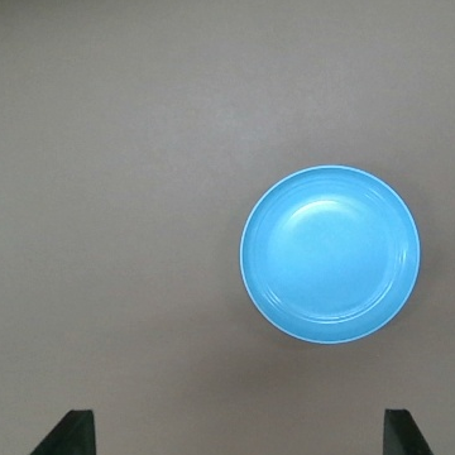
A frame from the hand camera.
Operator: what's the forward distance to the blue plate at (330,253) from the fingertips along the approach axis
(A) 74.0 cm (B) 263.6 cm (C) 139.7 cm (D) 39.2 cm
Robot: D
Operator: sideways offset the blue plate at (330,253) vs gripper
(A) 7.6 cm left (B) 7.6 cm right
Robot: B
